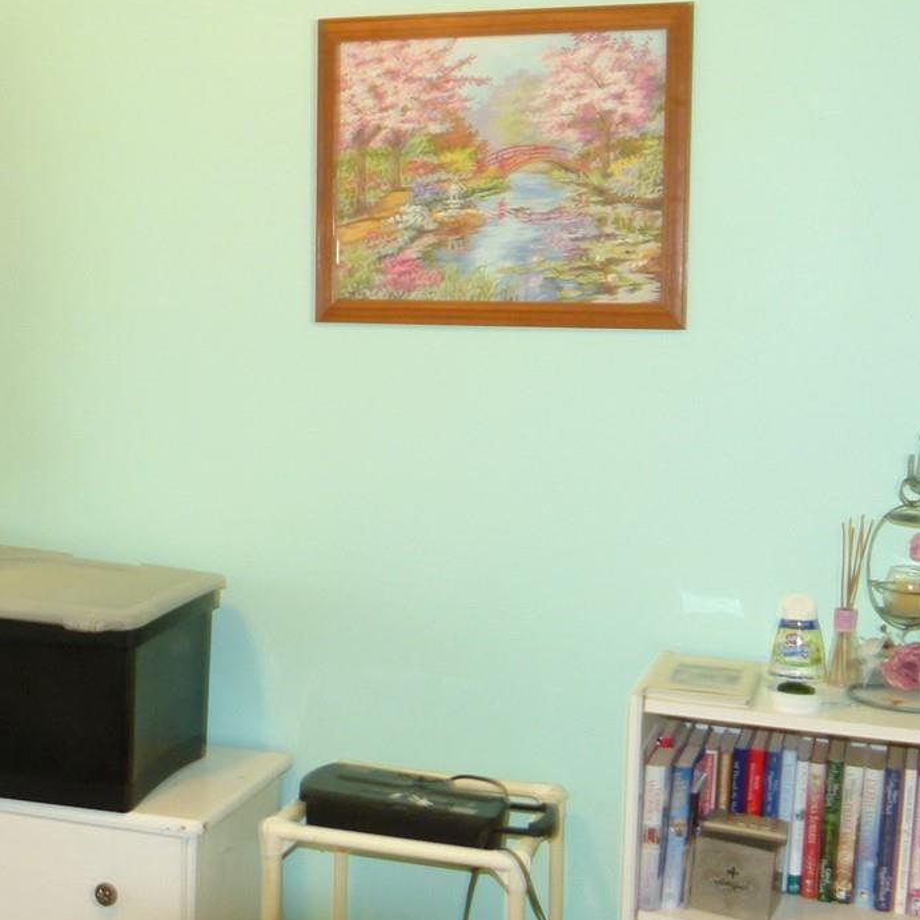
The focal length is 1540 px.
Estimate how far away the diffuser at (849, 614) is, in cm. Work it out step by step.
Edge pixels: (858, 516), (841, 690)
True span ~ 24.8 cm
Apparent span = sqrt((858 - 841)**2 + (690 - 516)**2) = 175 px
Distance from the camera = focal length * true span / apparent span = 1540 * 24.8 / 175 = 218.2 cm
